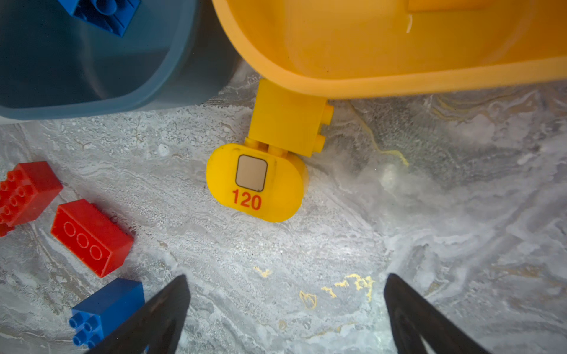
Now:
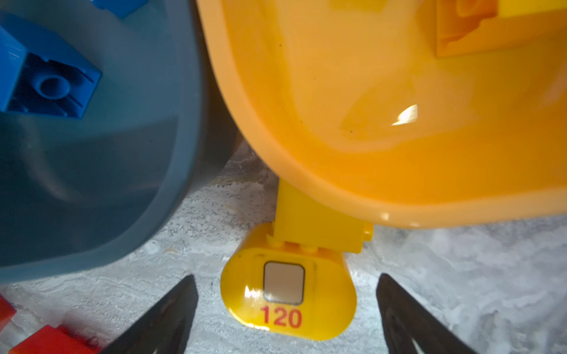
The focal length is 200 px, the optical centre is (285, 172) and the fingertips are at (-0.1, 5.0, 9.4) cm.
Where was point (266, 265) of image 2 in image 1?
[240, 157]
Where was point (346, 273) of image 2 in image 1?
[299, 175]
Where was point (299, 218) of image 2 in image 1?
[269, 122]
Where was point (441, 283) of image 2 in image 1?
[385, 213]
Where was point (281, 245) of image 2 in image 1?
[254, 145]
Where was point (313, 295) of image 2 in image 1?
[271, 186]
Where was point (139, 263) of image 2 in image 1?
[153, 162]
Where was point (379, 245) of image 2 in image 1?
[338, 174]
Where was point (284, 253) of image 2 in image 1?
[254, 150]
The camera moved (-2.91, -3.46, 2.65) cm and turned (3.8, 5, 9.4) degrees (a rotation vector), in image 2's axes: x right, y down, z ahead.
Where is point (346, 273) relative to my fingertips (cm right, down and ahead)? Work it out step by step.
Match in image 1: (299, 175)
Lens distortion: small
Without the rotation = (299, 175) rotated by (-3.8, -5, -9.4) degrees = (283, 187)
Shift in y = 187 - 273 = -86 px
Pixels from centre = 187 - 172 = 15 px
Depth = (focal length × move down - pixels from centre × move ahead) / shift = (200 × (-3.46) - 15 × 2.65) / (-86) = (-692 - 39.75) / (-86) = -731.75 / (-86) = 8.5 cm
Right of the camera ≈ 2.6 cm
Down from the camera ≈ 4.1 cm
Offset = (right, down, depth) - fingertips = (2.6, 4.1, 8.5) - (-0.1, 5.0, 9.4) = (2.7, -0.9, -0.9) cm
Is that point where the fingertips would close? maybe
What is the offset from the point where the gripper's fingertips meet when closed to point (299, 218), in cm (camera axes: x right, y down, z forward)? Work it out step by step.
Match in image 1: (269, 122)
Lens distortion: small, but non-square pixels can throw off triangulation
Depth by eye ≈ 9.1 cm
Right of the camera = (x - centre x) × depth / focal length = (299 - 285) × 9.1 / 200 = 0.6 cm
Down from the camera = (y - centre y) × depth / focal length = (218 - 172) × 9.1 / 200 = 2.1 cm
Offset = (right, down, depth) - fingertips = (0.6, 2.1, 9.1) - (-0.1, 5.0, 9.4) = (0.7, -2.9, -0.3) cm
Is that point where the fingertips would close? no
